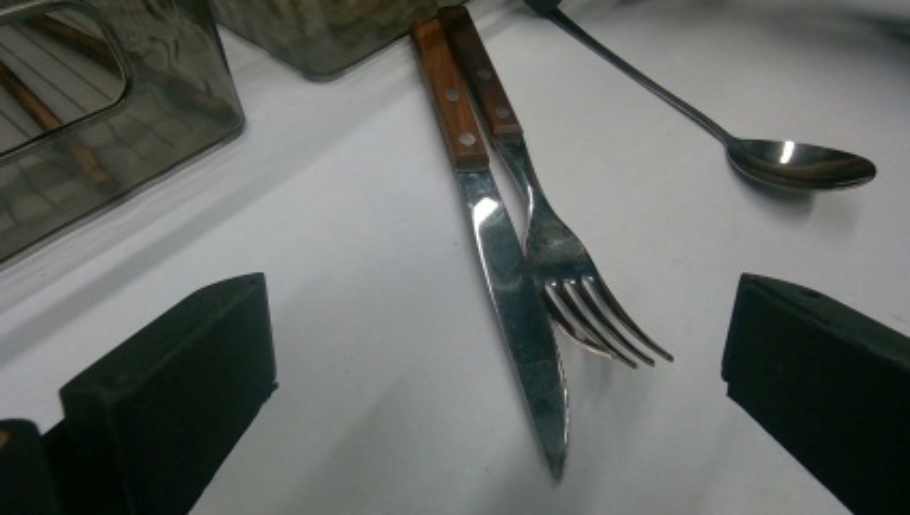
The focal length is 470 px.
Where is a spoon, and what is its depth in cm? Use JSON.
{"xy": [790, 166], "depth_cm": 18.1}
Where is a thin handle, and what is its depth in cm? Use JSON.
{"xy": [443, 80], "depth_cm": 19.8}
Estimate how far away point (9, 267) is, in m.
0.141
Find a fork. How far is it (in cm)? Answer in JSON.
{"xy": [586, 310], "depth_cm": 14.4}
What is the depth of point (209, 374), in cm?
6.7
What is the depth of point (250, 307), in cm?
7.9
